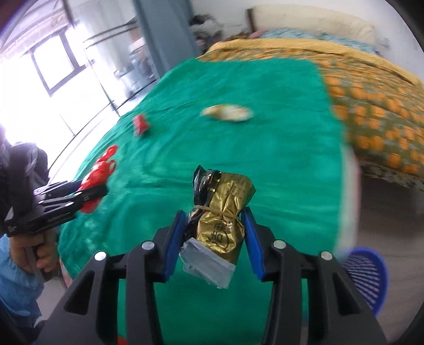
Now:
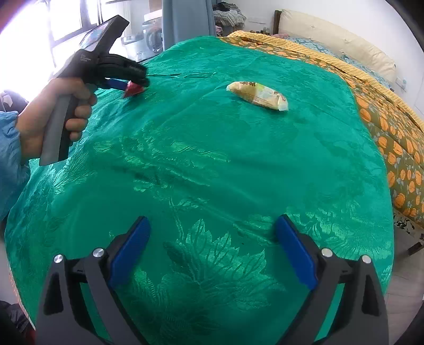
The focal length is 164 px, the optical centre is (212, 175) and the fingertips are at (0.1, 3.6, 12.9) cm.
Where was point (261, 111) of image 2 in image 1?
[231, 124]
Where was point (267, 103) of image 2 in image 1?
[231, 119]
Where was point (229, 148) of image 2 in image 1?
[210, 158]
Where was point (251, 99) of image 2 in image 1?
[223, 117]
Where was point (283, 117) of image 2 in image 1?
[248, 124]
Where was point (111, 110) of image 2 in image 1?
[129, 147]
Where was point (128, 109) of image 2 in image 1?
[141, 144]
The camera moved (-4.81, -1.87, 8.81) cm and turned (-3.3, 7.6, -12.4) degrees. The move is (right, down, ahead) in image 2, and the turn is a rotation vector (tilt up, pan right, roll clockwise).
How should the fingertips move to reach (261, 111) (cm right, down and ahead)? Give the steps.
Same point in image 1: (231, 124)
Lens distortion: too large to triangulate
Depth by eye ≈ 20.8 cm
Right of the camera ≈ 6.8 cm
Down from the camera ≈ -8.9 cm
From the fingertips = (right, down, depth) - fingertips = (6.8, -8.9, 20.8) - (0.1, 3.6, 12.9) = (6.7, -12.5, 7.9) cm
Between the fingers? no
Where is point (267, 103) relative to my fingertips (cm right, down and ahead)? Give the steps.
Same point in image 1: (231, 119)
Lens distortion: too large to triangulate
Depth by eye ≈ 20.2 cm
Right of the camera ≈ 7.6 cm
Down from the camera ≈ -9.9 cm
From the fingertips = (right, down, depth) - fingertips = (7.6, -9.9, 20.2) - (0.1, 3.6, 12.9) = (7.5, -13.5, 7.3) cm
Between the fingers? no
